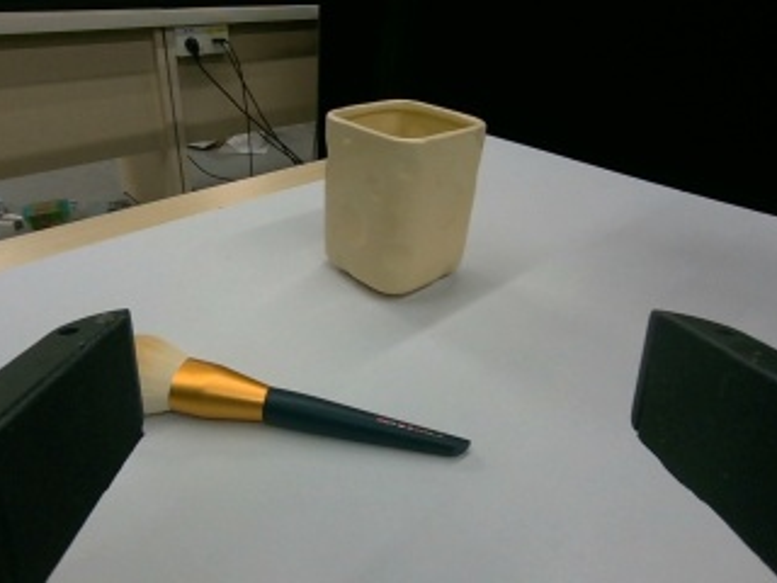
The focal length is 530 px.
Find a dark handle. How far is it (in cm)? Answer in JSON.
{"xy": [297, 411], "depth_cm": 24.6}
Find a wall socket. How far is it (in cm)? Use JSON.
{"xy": [210, 32], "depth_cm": 146.0}
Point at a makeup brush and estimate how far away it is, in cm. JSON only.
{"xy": [193, 387], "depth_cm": 24.8}
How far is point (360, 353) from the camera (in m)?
0.304
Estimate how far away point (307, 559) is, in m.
0.198
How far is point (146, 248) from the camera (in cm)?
40.4
